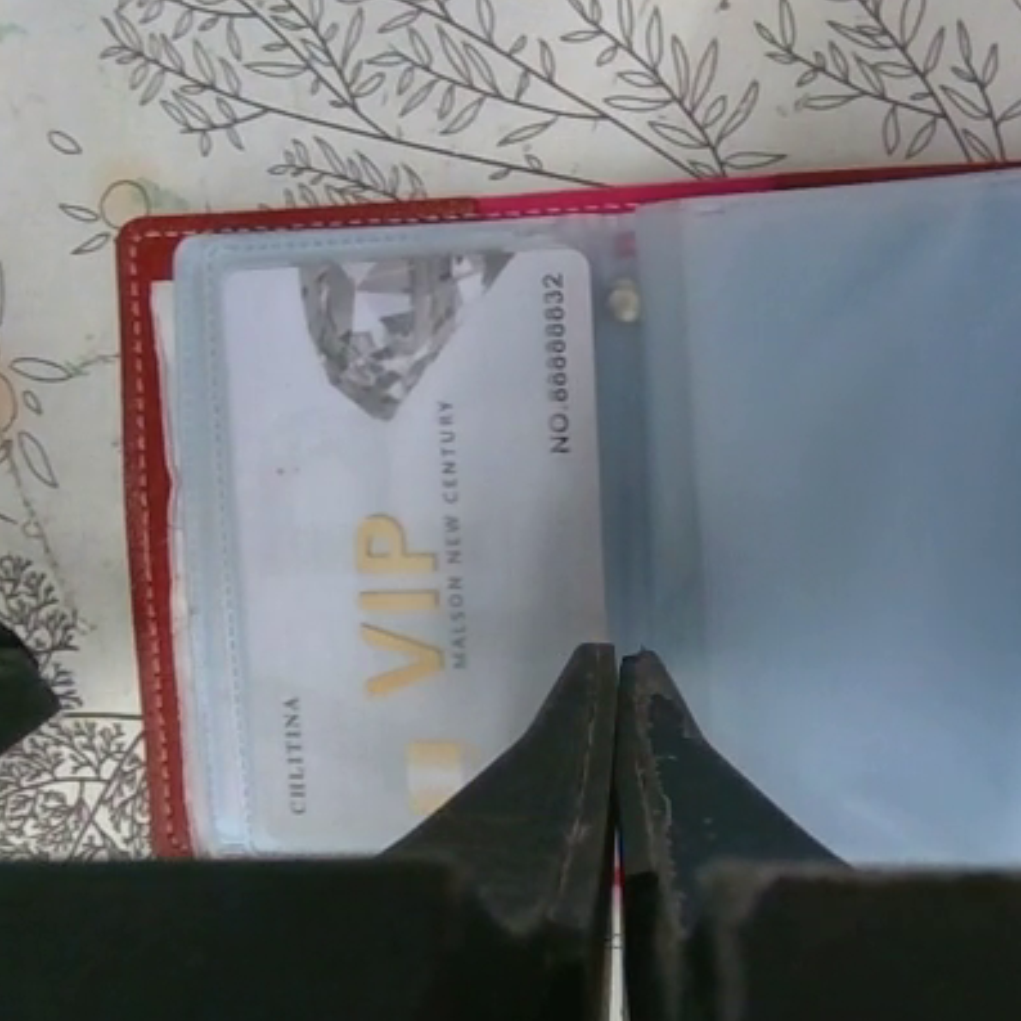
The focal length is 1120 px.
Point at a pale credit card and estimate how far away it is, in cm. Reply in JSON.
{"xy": [412, 443], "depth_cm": 15.9}
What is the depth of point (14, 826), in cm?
19.2
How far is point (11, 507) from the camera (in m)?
0.185
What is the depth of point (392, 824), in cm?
16.6
